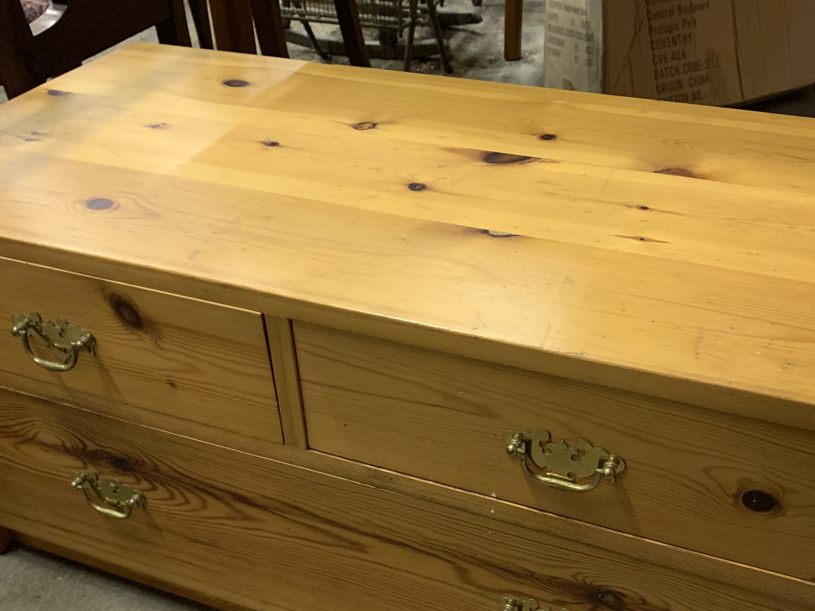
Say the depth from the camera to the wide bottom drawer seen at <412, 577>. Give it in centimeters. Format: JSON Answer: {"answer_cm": 92.9}
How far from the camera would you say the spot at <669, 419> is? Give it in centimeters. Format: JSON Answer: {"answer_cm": 73.7}
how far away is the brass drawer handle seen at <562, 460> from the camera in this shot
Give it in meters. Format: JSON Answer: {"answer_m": 0.785}
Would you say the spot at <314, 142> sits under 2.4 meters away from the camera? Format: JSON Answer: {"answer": true}
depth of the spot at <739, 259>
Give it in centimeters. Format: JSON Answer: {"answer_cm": 80.4}
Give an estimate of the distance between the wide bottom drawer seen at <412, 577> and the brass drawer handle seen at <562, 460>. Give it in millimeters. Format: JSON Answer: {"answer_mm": 211}
